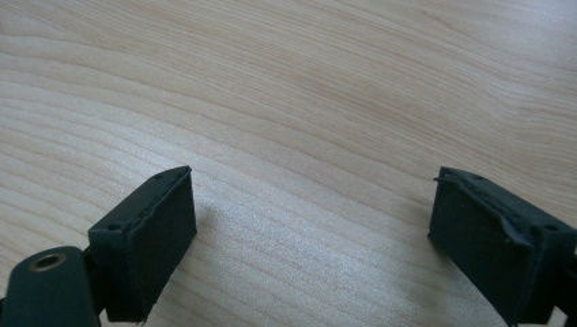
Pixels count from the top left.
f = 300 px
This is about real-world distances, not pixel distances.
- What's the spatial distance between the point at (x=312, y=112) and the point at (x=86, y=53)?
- I get 11.2 cm.
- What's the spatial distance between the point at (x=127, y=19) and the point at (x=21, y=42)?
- I get 5.0 cm.
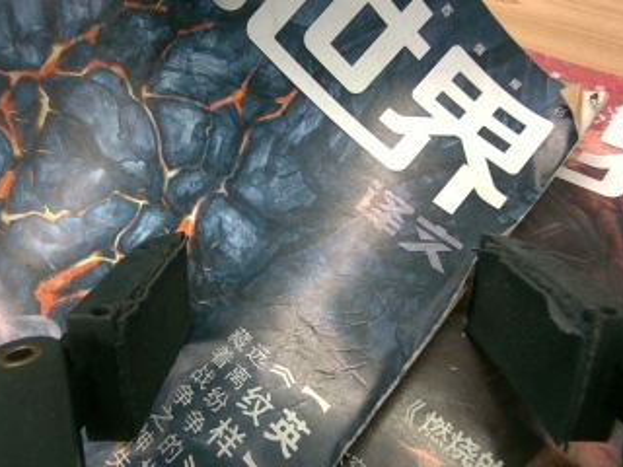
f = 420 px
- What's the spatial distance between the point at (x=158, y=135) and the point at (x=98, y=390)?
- I get 7.6 cm.
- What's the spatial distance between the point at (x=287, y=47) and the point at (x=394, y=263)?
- I get 6.7 cm.
